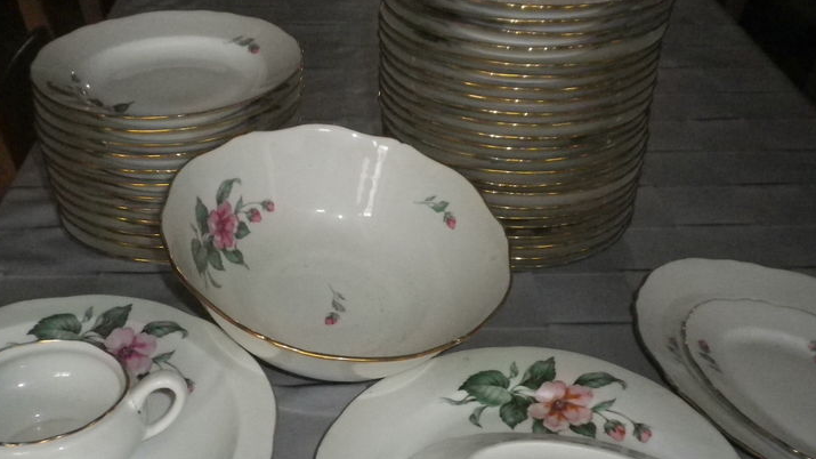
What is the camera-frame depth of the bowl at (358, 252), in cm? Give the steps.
Opposite edges: (166, 250), (508, 250)
True size across the line of sight ≈ 26.7 cm
Apparent size = 508 - 166 = 342 px
Focal length ≈ 920 px
Depth = focal length · true size / apparent size = 920 · 26.7 / 342 = 71.8 cm
